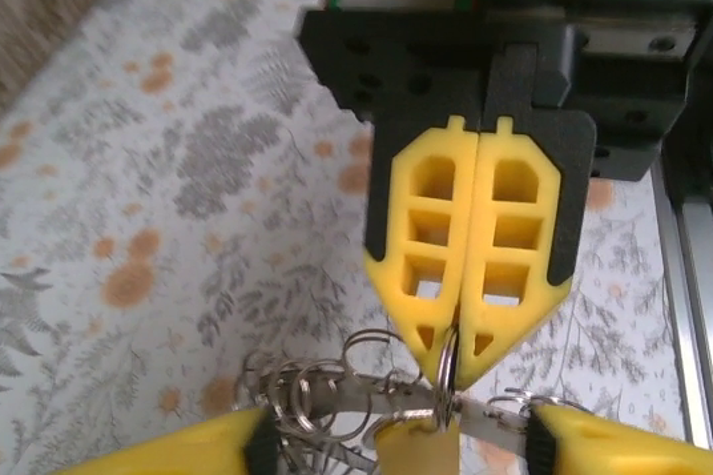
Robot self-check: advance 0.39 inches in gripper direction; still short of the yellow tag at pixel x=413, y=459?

Yes

